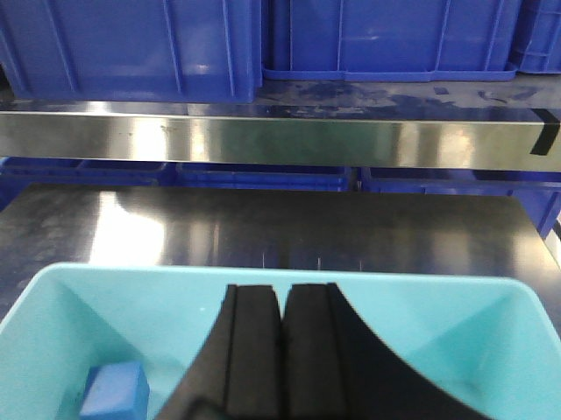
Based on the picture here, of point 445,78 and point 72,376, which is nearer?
point 72,376

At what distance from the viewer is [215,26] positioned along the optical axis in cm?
49.2

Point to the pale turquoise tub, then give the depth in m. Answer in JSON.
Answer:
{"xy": [115, 284], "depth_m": 0.298}

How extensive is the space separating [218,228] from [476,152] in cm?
29.4

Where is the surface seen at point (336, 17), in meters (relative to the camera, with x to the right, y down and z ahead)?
(0.073, -0.237, 0.579)

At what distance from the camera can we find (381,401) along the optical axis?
6.7 cm

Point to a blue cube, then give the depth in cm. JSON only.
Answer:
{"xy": [115, 392], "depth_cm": 28.8}

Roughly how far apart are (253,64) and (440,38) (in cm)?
25.7

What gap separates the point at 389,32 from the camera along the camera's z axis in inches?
23.05

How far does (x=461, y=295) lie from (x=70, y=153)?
0.446 metres

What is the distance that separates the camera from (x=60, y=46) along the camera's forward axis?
50.7 centimetres

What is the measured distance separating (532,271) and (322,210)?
21.8 centimetres

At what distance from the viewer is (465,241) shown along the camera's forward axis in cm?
45.5

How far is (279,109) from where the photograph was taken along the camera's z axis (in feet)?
1.613

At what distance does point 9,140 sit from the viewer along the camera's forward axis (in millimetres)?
507

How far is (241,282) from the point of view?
0.964 ft

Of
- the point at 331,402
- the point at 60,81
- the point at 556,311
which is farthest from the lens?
the point at 60,81

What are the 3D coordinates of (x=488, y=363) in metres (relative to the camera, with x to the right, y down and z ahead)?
(0.145, 0.118, 0.305)

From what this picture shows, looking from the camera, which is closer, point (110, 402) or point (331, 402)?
point (331, 402)
